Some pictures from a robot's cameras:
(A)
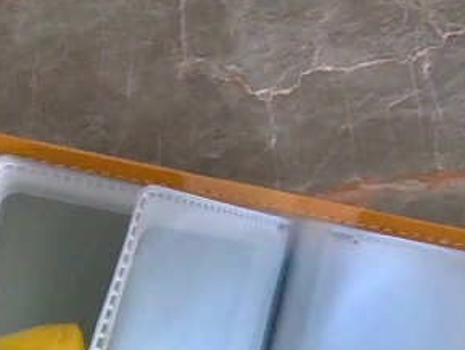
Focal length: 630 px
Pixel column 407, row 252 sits 10 centimeters from the camera.
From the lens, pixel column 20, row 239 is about 12 centimeters away.
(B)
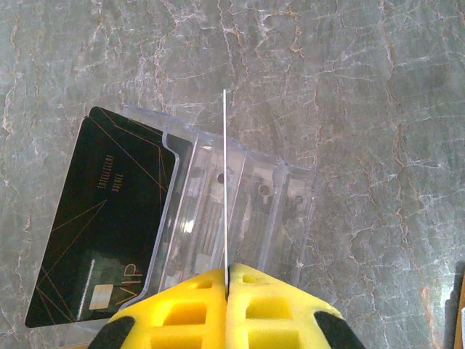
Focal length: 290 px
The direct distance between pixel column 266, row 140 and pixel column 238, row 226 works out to 7 centimeters.
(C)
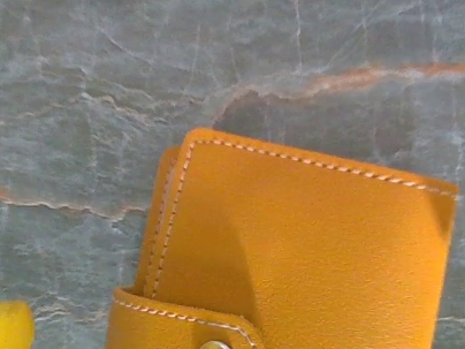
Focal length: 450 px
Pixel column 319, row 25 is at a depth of 13 centimeters.
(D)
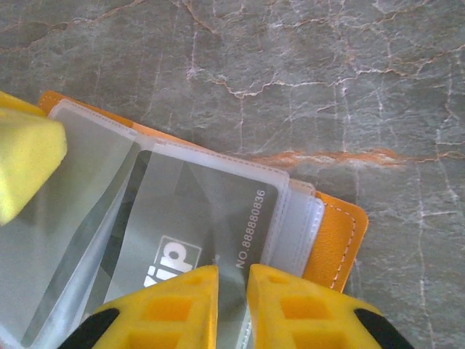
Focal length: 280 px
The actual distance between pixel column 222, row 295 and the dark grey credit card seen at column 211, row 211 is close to 3 centimeters.
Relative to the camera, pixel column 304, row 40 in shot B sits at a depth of 22 centimeters.
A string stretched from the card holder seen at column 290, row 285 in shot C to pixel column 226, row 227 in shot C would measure 2 centimeters.
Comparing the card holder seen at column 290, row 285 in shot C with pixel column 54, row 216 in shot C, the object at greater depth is pixel column 54, row 216 in shot C.
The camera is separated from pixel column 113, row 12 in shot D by 14 centimeters.
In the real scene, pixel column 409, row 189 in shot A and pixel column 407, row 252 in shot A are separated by 4 centimeters, point to point.
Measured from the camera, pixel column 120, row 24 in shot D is 14 centimeters away.
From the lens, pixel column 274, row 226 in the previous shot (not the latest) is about 11 centimeters away.
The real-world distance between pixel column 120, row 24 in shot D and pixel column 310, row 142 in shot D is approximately 11 centimeters.
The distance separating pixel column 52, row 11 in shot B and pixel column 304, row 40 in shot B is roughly 23 centimeters.
